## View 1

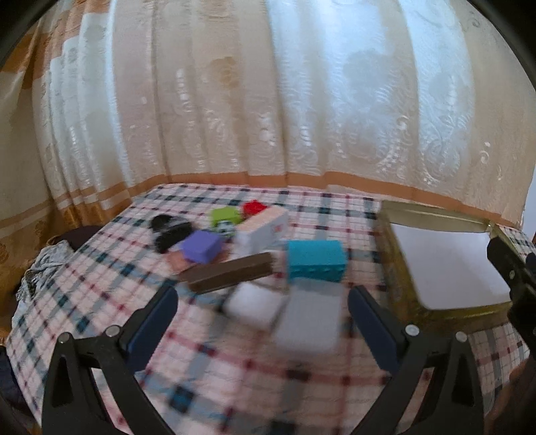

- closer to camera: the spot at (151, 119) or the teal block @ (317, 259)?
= teal block @ (317, 259)
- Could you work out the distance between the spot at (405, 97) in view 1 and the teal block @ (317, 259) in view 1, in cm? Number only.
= 33
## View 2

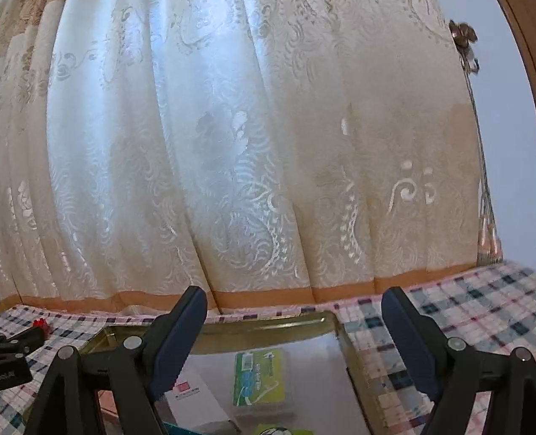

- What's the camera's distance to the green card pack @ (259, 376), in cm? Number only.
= 20
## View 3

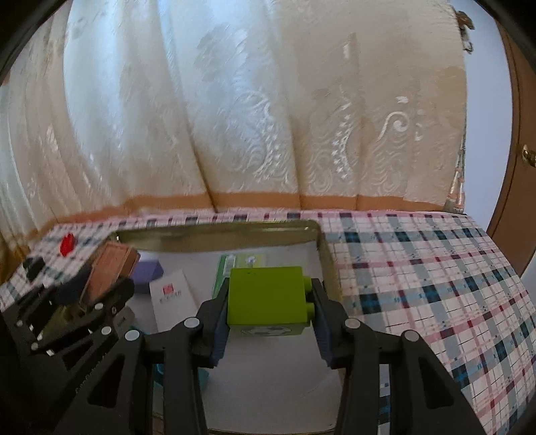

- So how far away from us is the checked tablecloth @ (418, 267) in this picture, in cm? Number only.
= 21
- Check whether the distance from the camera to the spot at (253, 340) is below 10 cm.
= no
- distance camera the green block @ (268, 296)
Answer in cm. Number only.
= 10
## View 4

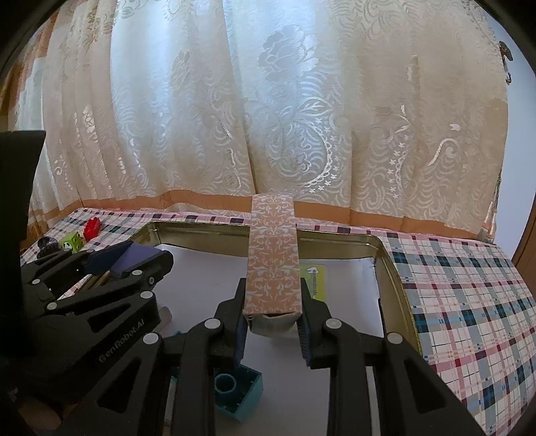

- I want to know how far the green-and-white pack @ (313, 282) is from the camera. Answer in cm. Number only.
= 18
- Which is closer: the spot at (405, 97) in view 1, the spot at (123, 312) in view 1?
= spot at (123, 312) in view 1
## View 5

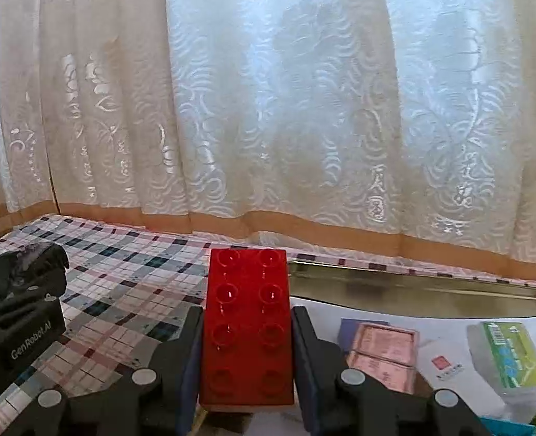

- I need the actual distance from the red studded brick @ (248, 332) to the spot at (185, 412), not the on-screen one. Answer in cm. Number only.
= 4
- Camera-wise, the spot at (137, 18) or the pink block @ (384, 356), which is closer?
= pink block @ (384, 356)
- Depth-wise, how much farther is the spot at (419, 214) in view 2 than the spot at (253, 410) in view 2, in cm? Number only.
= 17
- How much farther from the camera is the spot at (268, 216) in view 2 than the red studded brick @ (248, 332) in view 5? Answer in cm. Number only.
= 25
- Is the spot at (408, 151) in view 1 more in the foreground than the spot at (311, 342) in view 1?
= no
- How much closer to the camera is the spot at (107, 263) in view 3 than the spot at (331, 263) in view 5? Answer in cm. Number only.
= 22
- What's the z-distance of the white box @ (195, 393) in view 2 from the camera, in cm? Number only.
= 18
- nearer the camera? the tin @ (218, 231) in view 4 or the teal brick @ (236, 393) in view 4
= teal brick
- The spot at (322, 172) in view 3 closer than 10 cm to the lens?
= no
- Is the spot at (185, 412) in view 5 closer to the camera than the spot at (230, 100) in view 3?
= yes
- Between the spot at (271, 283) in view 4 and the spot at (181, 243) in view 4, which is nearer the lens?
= spot at (271, 283) in view 4
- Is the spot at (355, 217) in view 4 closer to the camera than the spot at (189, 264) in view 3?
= no
